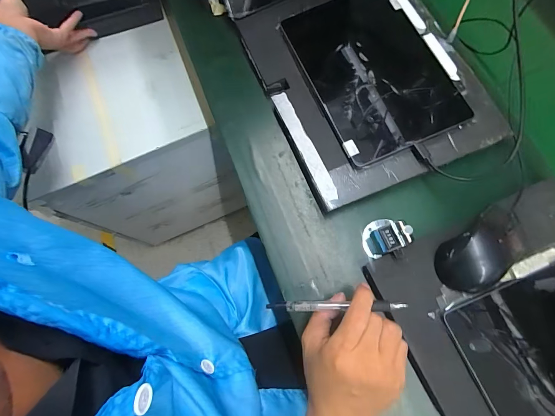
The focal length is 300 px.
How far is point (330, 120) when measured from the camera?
405 millimetres

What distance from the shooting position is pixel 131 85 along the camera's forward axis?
58.7 centimetres

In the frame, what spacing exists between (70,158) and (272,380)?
52.9 cm

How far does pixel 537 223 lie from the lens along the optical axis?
34.9 cm

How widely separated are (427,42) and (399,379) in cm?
42.5

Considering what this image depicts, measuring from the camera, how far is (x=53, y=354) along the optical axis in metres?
0.238

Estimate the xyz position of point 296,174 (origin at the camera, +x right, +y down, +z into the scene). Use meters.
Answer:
(0.026, -0.047, 0.417)

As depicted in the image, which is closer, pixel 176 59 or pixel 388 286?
pixel 388 286

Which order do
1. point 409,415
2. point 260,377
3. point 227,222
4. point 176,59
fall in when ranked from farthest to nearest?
1. point 227,222
2. point 176,59
3. point 260,377
4. point 409,415

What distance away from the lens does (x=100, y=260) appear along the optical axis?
355 millimetres

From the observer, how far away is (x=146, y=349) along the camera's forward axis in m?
0.294

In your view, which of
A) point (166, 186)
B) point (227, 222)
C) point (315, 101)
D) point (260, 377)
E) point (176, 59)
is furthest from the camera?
point (227, 222)

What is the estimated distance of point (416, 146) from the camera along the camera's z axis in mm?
377

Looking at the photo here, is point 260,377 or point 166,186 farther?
point 166,186

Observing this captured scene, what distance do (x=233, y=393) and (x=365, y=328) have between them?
0.699 ft

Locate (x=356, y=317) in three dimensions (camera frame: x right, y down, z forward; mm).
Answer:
(74, 104, 281)

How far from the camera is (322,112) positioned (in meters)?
0.407

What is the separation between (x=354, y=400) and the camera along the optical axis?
0.274 metres

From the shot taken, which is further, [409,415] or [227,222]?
[227,222]

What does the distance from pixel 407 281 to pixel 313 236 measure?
124 mm

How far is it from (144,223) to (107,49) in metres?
0.436

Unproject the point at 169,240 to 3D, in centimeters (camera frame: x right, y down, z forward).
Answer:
(-38.9, 11.7, 107.2)

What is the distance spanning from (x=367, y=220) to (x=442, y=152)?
0.423 feet
